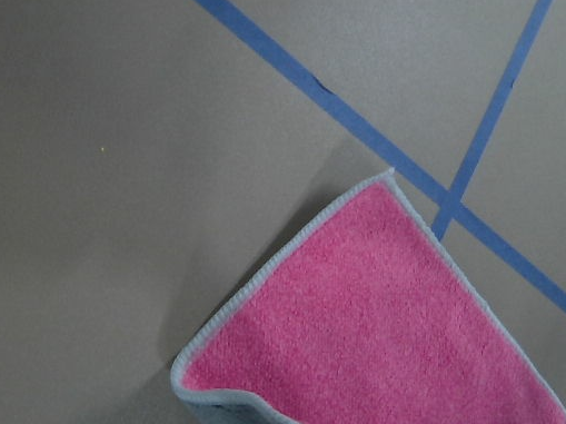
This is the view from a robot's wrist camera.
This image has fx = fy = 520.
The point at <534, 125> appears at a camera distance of 31 cm.
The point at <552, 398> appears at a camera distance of 32 cm.
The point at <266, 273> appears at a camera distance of 23 cm.
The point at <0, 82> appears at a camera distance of 19 cm.
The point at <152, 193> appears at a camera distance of 21 cm.
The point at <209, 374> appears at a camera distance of 22 cm.
